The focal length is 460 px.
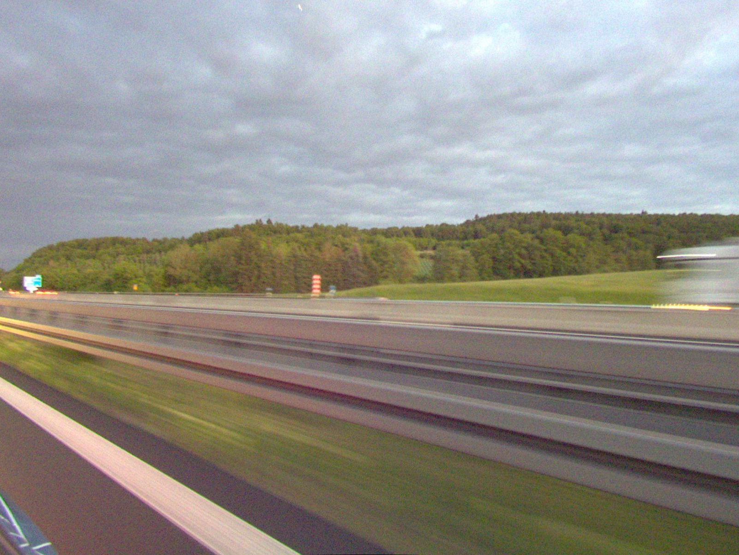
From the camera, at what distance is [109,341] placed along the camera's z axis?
15472 mm

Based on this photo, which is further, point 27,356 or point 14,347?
point 14,347

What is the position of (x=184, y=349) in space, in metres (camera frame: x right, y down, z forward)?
(-5.35, 2.02, 13.33)

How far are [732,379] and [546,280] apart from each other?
82.7m

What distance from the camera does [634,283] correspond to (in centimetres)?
6715

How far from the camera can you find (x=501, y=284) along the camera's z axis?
75872mm

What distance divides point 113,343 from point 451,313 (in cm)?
1335

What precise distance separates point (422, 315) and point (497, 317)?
377 cm

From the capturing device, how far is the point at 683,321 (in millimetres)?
15044

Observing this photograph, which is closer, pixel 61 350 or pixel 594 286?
pixel 61 350

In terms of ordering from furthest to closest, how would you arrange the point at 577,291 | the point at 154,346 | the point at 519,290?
the point at 519,290, the point at 577,291, the point at 154,346

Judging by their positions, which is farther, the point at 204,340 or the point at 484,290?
the point at 484,290

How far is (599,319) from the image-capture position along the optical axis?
659 inches

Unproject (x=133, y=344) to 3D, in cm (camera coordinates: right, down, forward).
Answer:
(-724, 200, 1415)

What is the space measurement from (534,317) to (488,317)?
1982mm

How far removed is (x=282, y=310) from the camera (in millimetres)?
28842

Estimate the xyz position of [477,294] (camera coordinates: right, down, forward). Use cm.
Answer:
(1571, 241, 6677)

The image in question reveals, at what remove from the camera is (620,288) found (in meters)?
59.3

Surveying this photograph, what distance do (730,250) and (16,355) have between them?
2658 centimetres

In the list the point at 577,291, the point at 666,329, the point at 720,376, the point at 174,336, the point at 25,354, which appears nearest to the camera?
the point at 720,376

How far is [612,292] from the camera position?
2245 inches

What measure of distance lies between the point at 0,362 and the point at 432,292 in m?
64.9

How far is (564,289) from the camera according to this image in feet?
201
